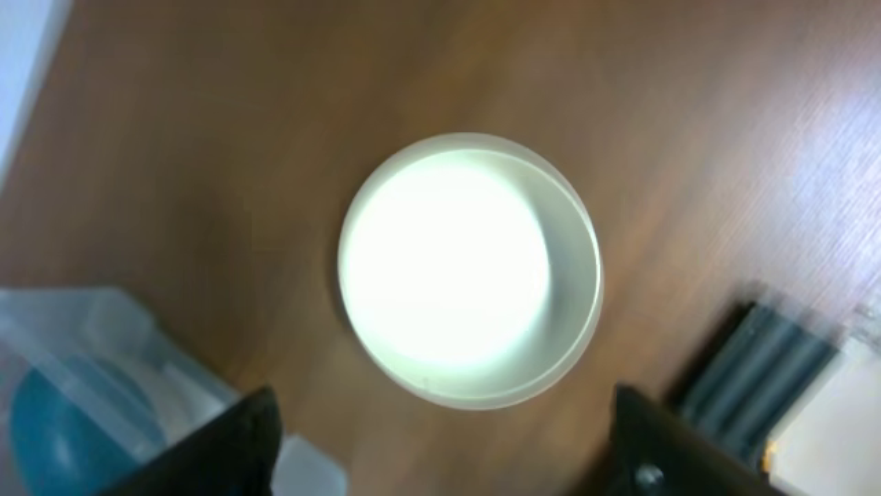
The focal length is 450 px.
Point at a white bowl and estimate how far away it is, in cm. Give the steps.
Pixel: (470, 261)
Edges: (470, 134), (470, 408)
Size in pixels = 408 - 134 = 274 px
Actual size ≈ 23.7 cm
Distance from the camera = focal length · actual size / size in pixels = 450 · 23.7 / 274 = 38.9 cm
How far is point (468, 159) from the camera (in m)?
0.378
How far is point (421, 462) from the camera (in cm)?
40.7
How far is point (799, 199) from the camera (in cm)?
31.5
